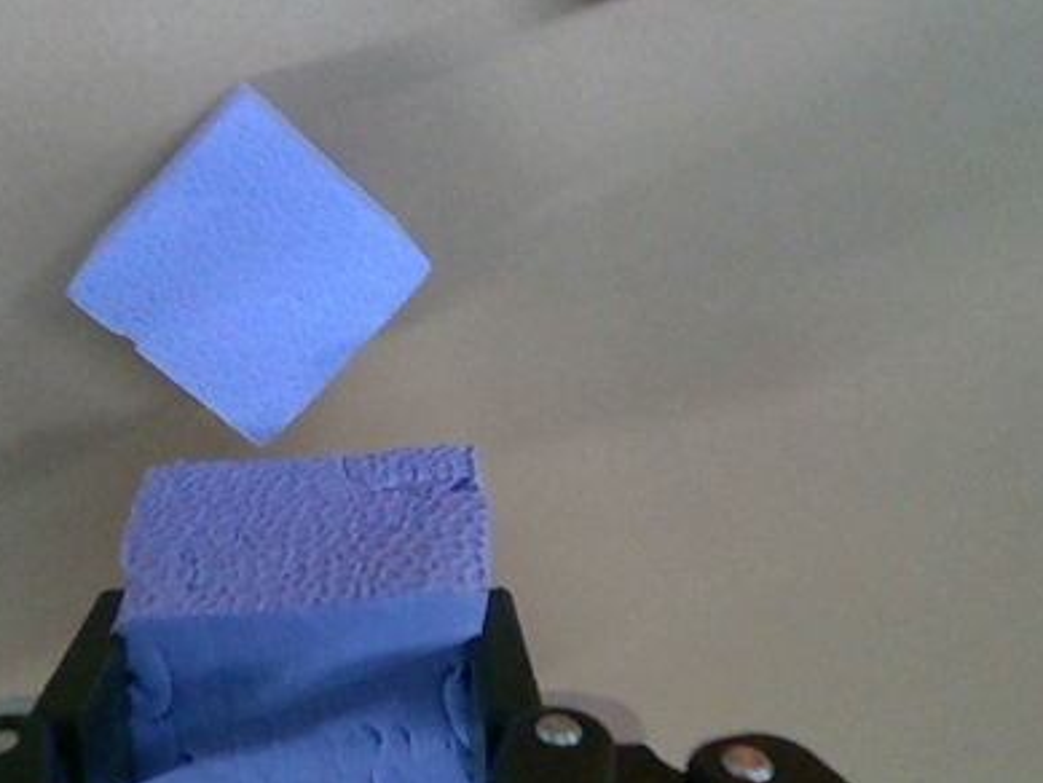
Hit the purple block located at (304, 601) from its left side, as seen in the image: would it move toward the picture's middle?
yes
Judging sizes from this photo as if everything were the same distance away, would you underestimate or overestimate the size of the purple block located at (304, 601) relative to the blue block located at (250, 266)?
overestimate
With a dark bar growing down from the image's top, would the purple block located at (304, 601) stay uncovered longer than the blue block located at (250, 266)?
yes
